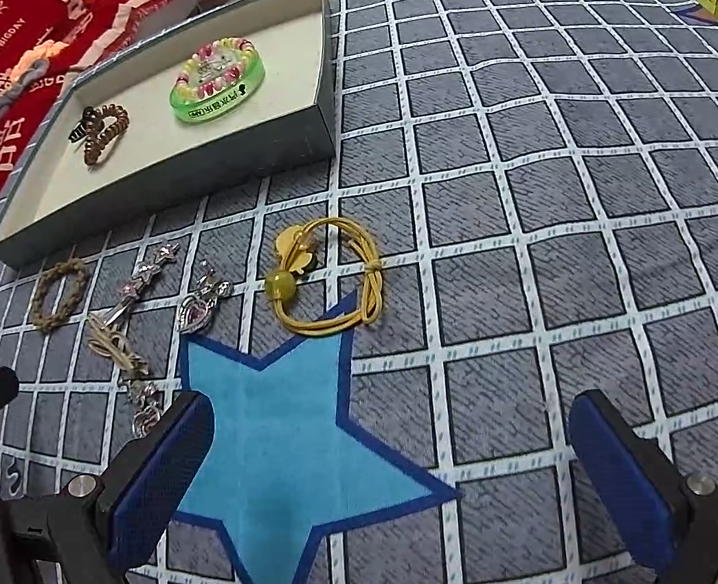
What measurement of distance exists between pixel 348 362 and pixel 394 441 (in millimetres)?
35

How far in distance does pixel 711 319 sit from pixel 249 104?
285mm

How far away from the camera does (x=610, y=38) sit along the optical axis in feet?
0.694

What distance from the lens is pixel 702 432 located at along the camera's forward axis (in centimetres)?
10.8

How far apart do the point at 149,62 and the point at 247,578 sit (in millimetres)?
416

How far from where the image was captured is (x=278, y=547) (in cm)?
13.2

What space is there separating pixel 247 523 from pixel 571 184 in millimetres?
195

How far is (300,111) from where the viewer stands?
0.600 ft

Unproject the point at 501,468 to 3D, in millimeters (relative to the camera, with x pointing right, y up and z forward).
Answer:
(46, -59, 126)

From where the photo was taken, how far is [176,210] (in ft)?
0.753

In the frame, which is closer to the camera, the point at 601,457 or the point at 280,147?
the point at 601,457

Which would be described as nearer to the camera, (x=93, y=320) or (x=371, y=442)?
(x=371, y=442)

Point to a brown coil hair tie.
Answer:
(104, 133)

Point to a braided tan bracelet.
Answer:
(55,294)

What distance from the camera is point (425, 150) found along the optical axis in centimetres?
19.9

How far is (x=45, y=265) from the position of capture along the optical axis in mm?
252

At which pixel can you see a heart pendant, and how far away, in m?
(198, 309), 0.186 m

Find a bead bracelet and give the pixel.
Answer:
(216, 84)

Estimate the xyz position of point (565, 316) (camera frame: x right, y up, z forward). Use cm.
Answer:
(7.6, -0.9, 14.3)

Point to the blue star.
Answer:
(286, 445)

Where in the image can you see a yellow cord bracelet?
(324, 274)

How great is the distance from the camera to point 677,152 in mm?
160
